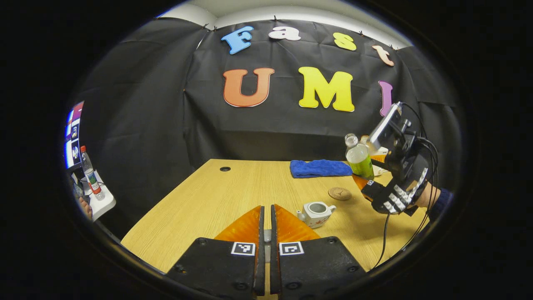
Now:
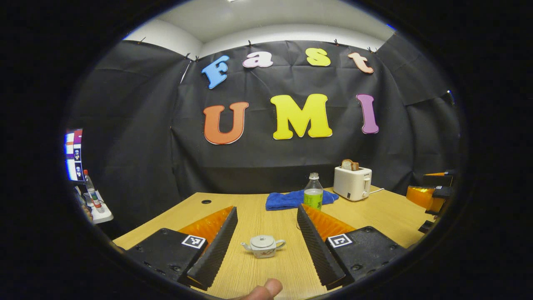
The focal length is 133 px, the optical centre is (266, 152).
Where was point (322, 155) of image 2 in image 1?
[344, 128]
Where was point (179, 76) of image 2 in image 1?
[195, 43]
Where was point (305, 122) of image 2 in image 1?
[330, 95]
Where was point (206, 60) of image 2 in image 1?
[225, 30]
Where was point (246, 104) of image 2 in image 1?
[272, 70]
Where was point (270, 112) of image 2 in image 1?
[297, 80]
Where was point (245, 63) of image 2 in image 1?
[270, 34]
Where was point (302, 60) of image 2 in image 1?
[330, 40]
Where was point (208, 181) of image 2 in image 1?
[223, 145]
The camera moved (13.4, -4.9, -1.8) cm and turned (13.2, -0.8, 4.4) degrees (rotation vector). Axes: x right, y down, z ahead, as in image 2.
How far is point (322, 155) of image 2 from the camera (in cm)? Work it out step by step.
Same point in image 1: (344, 128)
Lens distortion: too large to triangulate
Depth ≈ 70.6 cm
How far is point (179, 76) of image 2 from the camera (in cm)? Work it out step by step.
Same point in image 1: (195, 43)
Lens distortion: too large to triangulate
Depth ≈ 77.6 cm
